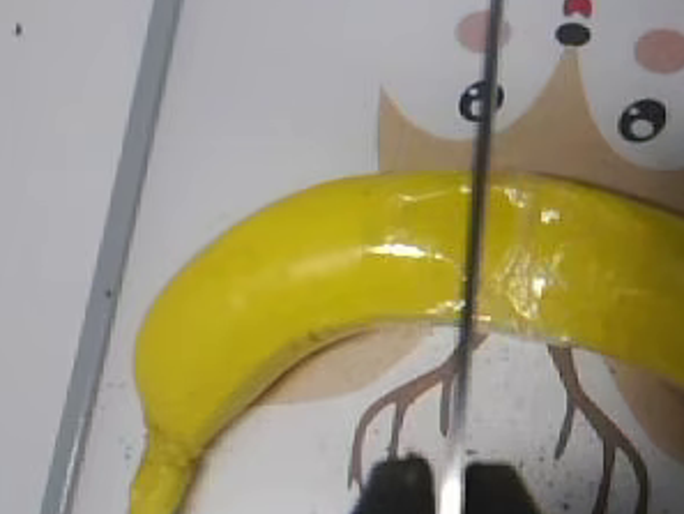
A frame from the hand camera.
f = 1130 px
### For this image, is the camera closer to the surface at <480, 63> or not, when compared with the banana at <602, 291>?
No.

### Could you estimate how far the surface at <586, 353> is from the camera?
The depth is 25.2 cm.

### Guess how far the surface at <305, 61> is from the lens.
Close to 28.2 cm.

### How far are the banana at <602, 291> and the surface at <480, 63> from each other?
Around 7.2 cm.

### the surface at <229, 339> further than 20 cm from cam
Yes.

